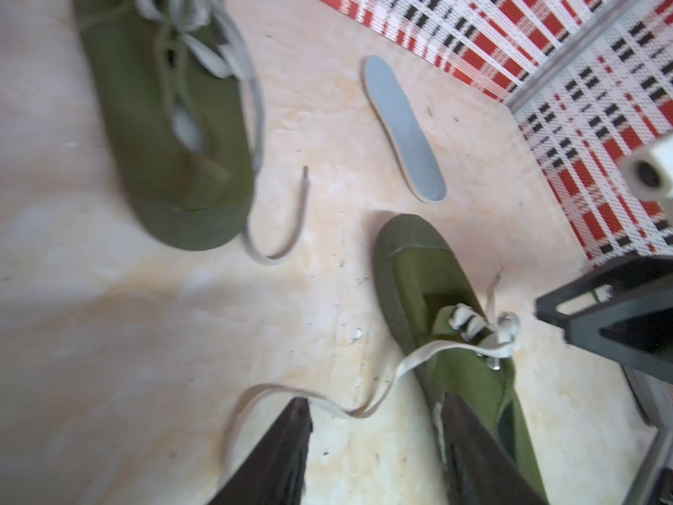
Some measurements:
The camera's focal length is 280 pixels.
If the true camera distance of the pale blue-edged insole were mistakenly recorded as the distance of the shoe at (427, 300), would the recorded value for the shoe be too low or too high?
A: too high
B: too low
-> A
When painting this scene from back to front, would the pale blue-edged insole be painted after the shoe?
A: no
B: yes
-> A
